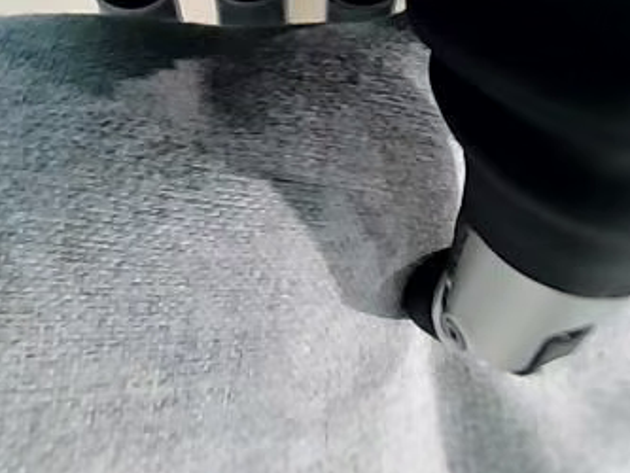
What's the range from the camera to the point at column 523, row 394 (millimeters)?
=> 115 mm, roughly.
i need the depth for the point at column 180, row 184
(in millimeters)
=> I'd estimate 84 mm.
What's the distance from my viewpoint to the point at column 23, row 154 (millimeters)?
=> Its depth is about 83 mm.
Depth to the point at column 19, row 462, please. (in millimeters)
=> Roughly 92 mm.
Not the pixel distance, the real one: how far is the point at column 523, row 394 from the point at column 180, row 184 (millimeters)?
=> approx 77 mm
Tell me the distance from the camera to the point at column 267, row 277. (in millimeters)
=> That's 90 mm.
